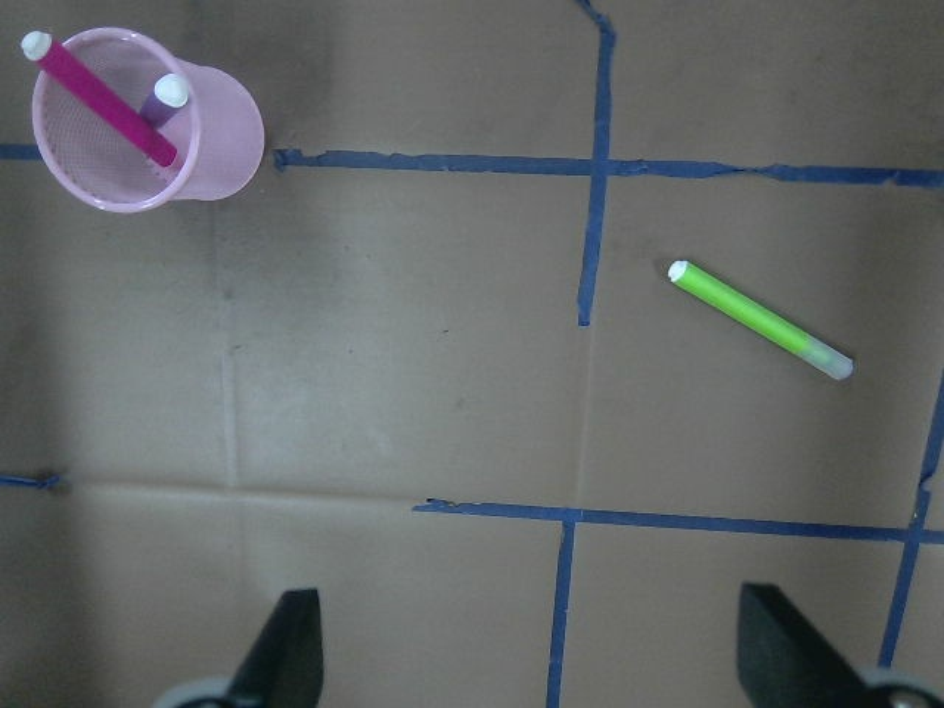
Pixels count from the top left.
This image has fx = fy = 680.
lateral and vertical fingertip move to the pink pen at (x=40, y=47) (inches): 8.6 to the left, 7.4 up
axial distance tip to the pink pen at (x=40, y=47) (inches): 7.1
